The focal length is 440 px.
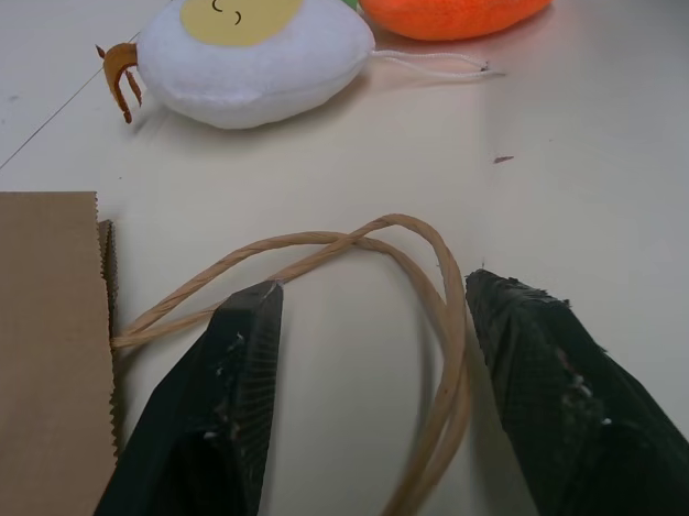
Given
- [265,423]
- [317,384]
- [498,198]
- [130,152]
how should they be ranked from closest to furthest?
[265,423]
[317,384]
[498,198]
[130,152]

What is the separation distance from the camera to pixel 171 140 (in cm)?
19.1

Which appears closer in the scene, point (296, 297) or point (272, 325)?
point (272, 325)

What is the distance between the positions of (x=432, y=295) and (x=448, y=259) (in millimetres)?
11

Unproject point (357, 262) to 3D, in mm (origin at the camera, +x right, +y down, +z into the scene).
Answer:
(4, 1, 129)

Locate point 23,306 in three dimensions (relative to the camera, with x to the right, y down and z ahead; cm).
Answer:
(-8.3, 1.3, 11.1)

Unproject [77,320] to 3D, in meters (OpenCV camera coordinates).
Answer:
(-0.069, 0.016, 0.111)

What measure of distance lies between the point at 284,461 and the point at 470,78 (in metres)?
0.170

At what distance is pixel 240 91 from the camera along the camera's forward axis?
0.158 meters

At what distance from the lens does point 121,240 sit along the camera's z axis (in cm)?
15.3

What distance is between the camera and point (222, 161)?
0.586 feet

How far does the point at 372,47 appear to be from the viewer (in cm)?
17.4

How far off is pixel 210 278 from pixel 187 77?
0.083 meters

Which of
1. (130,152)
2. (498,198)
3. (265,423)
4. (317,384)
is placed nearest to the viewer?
(265,423)

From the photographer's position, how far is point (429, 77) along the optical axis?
0.192 metres

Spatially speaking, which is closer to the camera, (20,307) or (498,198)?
(20,307)

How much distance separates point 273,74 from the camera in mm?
156

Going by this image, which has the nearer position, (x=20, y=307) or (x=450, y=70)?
(x=20, y=307)

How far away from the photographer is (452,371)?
0.317 ft

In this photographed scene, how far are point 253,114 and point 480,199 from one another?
89 mm

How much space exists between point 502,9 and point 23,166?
0.736 feet

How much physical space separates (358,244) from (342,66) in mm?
77

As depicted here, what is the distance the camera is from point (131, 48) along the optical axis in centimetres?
17.5
